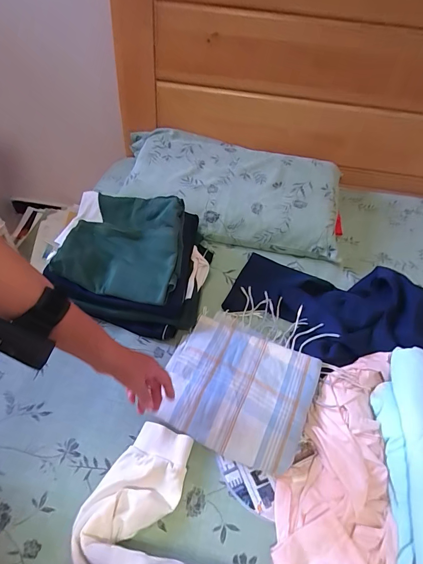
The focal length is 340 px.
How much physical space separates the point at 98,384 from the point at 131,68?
84.7cm

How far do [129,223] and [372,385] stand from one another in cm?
60.1

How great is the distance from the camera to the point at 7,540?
50.5 centimetres

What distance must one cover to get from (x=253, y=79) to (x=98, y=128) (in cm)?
61.8

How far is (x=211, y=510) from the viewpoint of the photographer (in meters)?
0.542

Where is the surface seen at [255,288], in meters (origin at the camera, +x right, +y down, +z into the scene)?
(0.103, 0.015, 0.788)

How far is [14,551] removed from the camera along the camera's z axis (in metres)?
0.499

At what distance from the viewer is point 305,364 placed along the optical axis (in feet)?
2.173

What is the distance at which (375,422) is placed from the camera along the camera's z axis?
0.596 meters

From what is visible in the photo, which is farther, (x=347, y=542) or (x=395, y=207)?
(x=395, y=207)

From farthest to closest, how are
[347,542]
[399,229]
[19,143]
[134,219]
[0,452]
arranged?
[19,143] > [399,229] > [134,219] > [0,452] > [347,542]

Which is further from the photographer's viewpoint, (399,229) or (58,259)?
(399,229)

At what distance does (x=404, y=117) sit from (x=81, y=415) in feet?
3.342

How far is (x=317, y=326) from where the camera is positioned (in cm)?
71.8

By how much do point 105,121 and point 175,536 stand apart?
3.826 ft

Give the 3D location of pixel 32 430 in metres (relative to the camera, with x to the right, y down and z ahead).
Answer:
(-0.319, 0.265, 0.602)

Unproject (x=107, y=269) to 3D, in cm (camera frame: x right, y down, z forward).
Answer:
(-21.7, -2.7, 70.3)

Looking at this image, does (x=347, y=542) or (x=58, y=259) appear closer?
(x=347, y=542)

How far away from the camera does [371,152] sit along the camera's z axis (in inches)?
37.95

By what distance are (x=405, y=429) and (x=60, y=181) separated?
1.449 meters

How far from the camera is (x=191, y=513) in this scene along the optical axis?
0.537 meters

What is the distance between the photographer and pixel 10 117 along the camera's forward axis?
4.428 feet

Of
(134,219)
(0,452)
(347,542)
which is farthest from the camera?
(134,219)
